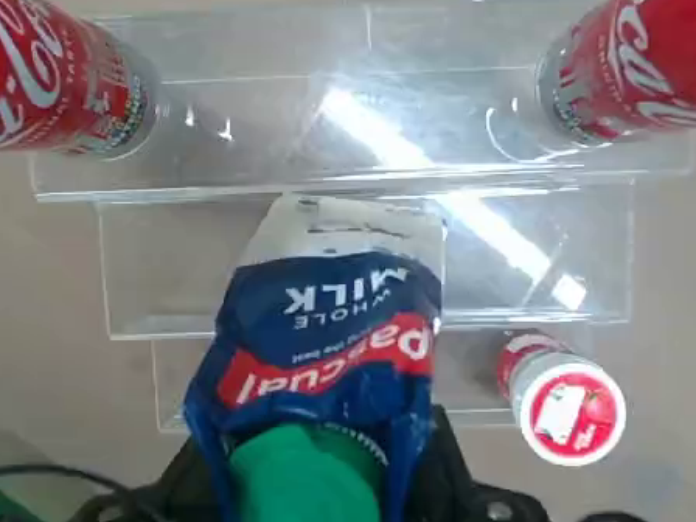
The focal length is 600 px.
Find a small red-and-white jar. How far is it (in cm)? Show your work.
Location: (566, 398)
Opposite edges: (530, 447), (582, 358)
Size in the image = √((582 - 530)² + (447 - 358)²) = 103 px
Real size ≈ 5.4 cm
Distance from the camera = focal length · real size / size in the image = 600 · 5.4 / 103 = 31.5 cm
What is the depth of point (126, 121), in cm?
22.8
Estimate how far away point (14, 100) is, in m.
0.16
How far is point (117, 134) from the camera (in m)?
0.23
